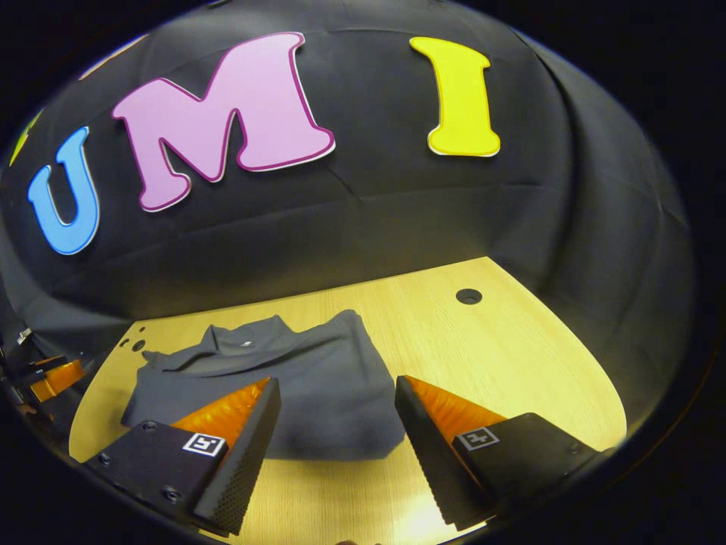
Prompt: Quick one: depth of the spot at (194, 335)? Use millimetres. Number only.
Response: 448

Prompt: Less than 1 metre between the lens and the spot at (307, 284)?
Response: yes

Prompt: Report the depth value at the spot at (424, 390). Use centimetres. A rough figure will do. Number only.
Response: 12

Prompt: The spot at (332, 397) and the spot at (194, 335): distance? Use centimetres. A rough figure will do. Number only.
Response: 39

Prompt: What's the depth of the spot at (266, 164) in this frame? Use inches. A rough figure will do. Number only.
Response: 12

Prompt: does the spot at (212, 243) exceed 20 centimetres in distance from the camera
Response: yes

